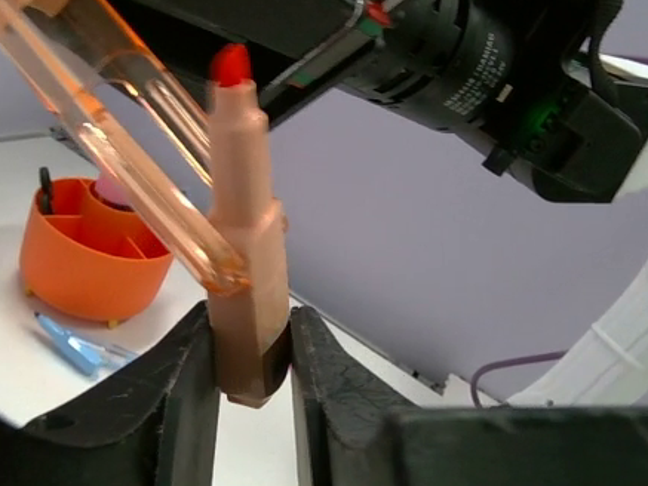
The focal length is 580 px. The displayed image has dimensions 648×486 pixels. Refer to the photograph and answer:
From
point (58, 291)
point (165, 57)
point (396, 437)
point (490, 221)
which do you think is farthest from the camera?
point (490, 221)

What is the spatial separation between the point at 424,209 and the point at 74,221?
447 mm

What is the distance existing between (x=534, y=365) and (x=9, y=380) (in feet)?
2.092

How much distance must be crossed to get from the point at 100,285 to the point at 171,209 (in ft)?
1.499

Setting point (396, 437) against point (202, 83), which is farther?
point (202, 83)

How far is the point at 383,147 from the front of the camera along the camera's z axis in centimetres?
77.8

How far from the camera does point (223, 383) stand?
127 mm

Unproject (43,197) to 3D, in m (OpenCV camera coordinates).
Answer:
(-0.264, -0.043, 0.526)

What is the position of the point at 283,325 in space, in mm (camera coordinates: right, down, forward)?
(-9, 18, 126)

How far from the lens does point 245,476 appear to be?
49.5 centimetres

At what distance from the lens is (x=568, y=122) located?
23.2 cm

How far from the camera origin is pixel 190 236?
104mm

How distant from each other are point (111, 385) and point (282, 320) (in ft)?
0.145

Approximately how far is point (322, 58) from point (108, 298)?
1.486 ft

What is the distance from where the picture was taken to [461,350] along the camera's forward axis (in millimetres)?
816

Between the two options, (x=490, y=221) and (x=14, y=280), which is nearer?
(x=14, y=280)

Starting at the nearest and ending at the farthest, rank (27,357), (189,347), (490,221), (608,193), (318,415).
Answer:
(318,415) → (189,347) → (608,193) → (27,357) → (490,221)

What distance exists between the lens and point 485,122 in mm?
246

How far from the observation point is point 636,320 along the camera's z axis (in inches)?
17.00

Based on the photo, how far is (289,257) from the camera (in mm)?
861

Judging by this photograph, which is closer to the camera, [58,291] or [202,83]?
[202,83]

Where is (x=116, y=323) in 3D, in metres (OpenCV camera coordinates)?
(-0.210, 0.082, 0.571)

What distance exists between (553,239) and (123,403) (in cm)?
73.2
